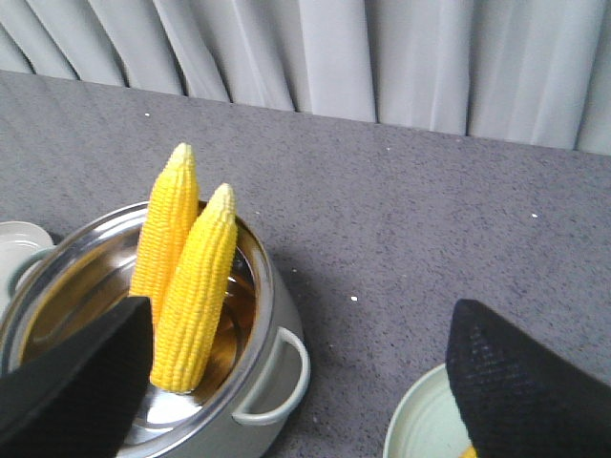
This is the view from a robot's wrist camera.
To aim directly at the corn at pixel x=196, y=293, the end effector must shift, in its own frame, down.
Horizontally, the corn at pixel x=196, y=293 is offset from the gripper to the left.
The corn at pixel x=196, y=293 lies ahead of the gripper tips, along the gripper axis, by 246 millimetres.
